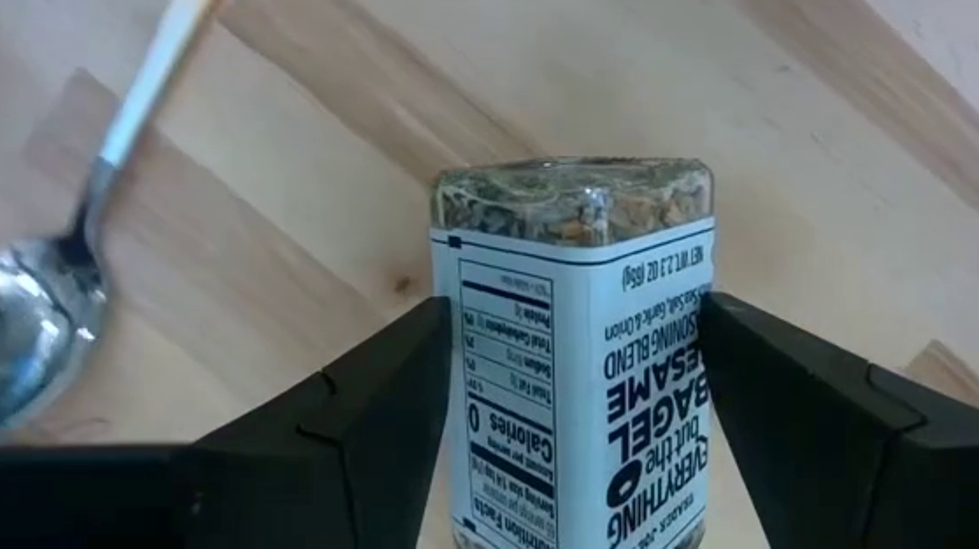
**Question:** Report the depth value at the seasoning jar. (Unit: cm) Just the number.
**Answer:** 8.3

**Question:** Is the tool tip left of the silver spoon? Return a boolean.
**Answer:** false

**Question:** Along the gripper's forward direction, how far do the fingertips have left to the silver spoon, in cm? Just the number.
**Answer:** 1.9

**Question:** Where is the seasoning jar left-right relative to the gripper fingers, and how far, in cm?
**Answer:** 0.5 left

